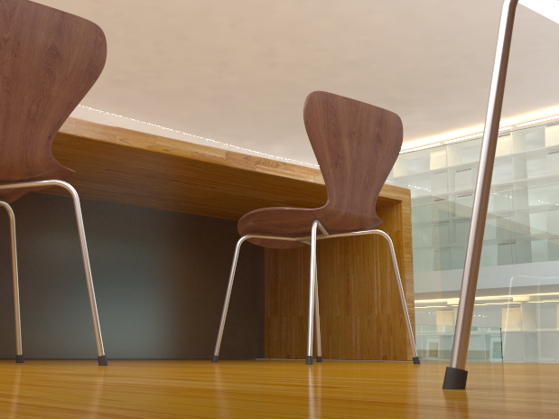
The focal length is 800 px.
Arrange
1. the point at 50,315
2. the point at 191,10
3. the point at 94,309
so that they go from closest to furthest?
the point at 94,309, the point at 50,315, the point at 191,10

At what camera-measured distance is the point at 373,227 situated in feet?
7.35

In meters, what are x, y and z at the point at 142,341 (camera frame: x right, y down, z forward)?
(-0.50, 0.48, 2.89)

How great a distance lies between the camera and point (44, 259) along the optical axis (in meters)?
2.66

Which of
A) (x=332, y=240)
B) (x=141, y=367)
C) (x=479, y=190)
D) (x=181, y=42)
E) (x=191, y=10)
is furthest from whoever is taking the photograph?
(x=181, y=42)

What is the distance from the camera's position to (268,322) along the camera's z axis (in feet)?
10.8

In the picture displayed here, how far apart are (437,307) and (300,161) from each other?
347 inches

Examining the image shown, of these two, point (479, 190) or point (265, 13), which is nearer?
point (479, 190)

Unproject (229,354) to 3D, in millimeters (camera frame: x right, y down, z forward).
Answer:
(-197, 573, 3161)

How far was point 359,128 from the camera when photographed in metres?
2.14

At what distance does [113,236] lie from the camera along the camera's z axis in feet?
9.39

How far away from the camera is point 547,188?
8.65 ft

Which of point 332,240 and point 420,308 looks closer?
point 420,308

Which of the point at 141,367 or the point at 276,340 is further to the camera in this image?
the point at 276,340

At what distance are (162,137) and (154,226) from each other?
34.5 inches

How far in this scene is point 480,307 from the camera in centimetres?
274

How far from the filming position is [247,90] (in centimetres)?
886

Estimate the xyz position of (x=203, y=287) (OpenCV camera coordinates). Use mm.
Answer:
(-296, 305, 3114)

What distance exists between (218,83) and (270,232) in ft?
21.6

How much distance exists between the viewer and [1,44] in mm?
1463

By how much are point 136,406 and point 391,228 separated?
8.32ft

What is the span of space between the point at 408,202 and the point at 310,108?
954mm

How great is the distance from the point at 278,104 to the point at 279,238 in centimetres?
710
